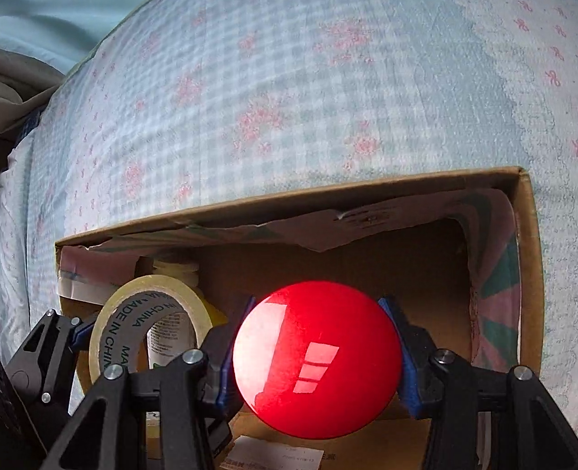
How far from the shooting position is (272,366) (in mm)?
77

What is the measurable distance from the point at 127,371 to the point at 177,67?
31.4 centimetres

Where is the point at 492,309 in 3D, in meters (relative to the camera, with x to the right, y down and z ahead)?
(0.092, 0.035, 0.100)

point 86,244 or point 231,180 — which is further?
point 231,180

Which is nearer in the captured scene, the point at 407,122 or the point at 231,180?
the point at 407,122

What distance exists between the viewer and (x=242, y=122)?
0.220 metres

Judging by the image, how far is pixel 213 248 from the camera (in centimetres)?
22.1

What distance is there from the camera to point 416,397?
63 millimetres

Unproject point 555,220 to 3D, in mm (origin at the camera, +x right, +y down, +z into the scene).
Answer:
(178, -9, 124)

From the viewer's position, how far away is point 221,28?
0.242 metres

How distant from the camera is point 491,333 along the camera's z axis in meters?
0.100

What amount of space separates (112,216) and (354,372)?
0.329 meters

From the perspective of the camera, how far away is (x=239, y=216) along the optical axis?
111mm

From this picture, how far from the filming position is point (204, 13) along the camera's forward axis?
257 mm

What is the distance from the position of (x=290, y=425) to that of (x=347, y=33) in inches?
10.10

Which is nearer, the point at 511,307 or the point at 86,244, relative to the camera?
the point at 511,307

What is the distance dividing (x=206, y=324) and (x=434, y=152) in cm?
17.0

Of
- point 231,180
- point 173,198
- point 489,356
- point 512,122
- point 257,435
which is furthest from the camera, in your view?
point 173,198

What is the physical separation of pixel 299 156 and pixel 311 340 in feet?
0.484

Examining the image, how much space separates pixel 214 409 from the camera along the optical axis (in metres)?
0.068

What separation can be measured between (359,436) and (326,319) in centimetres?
13.1

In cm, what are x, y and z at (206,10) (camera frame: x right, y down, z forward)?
(-11.2, -27.8, 25.6)

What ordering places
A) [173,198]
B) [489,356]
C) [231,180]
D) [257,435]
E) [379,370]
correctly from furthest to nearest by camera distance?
1. [173,198]
2. [231,180]
3. [257,435]
4. [489,356]
5. [379,370]
